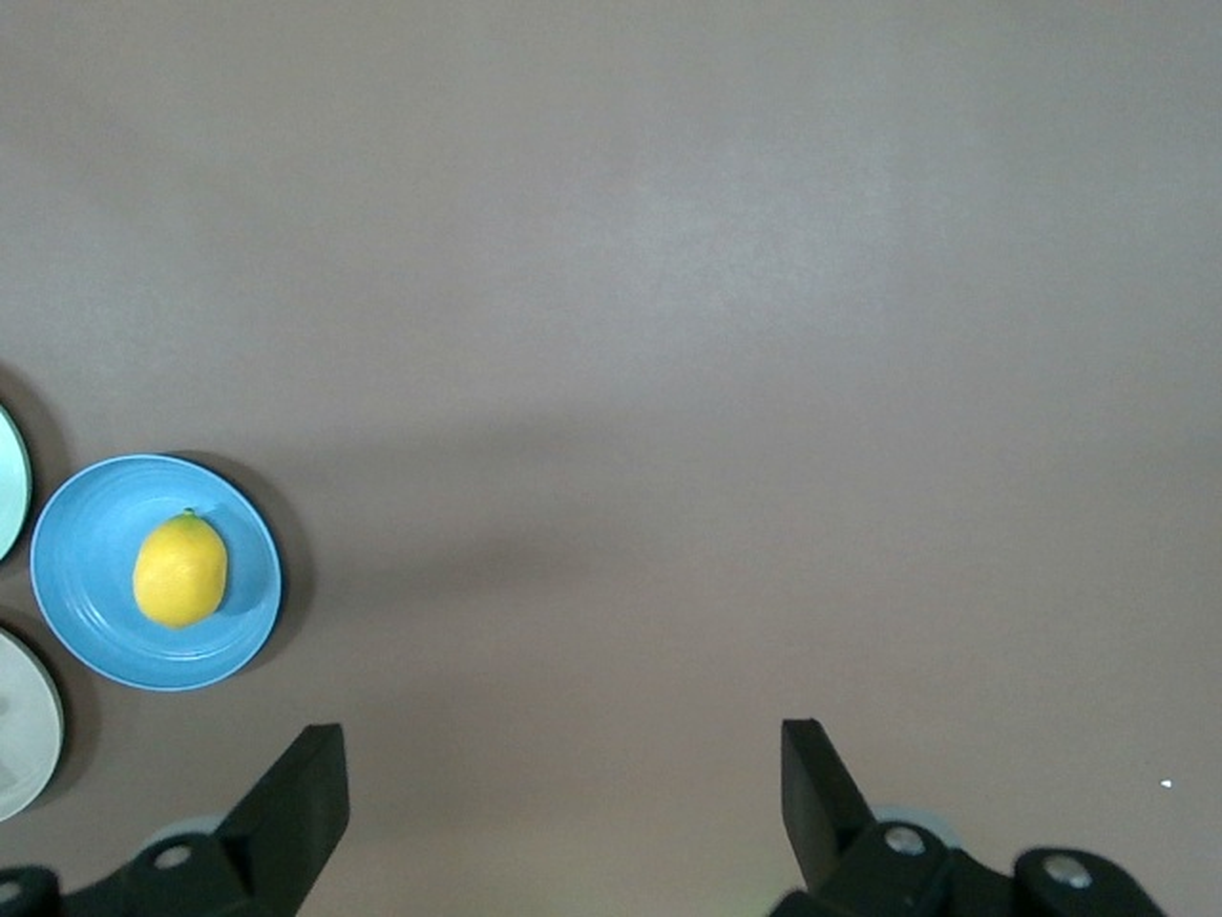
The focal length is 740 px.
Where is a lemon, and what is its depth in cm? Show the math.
Position in the image: (180, 572)
Endpoints: (146, 539), (215, 608)
Size in pixels = √((215 - 146)² + (608 - 539)²) = 98 px
Real size ≈ 7.2 cm
Distance = focal length · real size / size in pixels = 740 · 7.2 / 98 = 54.4 cm
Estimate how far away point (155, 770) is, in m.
0.640
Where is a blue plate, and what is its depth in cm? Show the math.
Position in the image: (77, 556)
Endpoints: (31, 573), (283, 573)
Size in pixels = 283 - 31 = 252 px
Real size ≈ 19.3 cm
Distance = focal length · real size / size in pixels = 740 · 19.3 / 252 = 56.7 cm
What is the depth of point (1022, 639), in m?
0.627
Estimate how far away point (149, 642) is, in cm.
60.6
